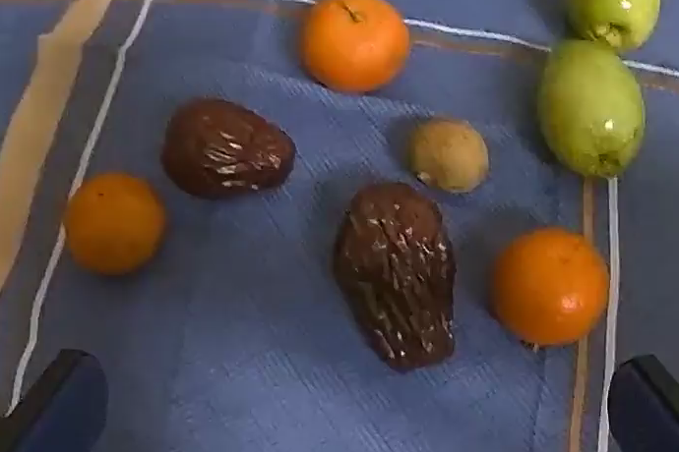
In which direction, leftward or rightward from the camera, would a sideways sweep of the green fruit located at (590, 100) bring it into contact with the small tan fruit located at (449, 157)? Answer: leftward
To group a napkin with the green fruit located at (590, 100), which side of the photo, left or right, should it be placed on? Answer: right
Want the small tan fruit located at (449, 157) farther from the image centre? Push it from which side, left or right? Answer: left
